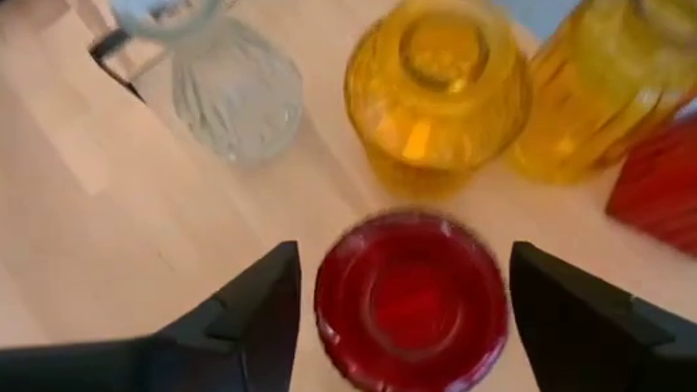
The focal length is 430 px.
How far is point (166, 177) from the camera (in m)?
0.39
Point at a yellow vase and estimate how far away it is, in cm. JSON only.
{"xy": [621, 69], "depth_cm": 14.6}
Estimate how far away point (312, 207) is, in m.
0.23
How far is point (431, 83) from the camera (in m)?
0.14
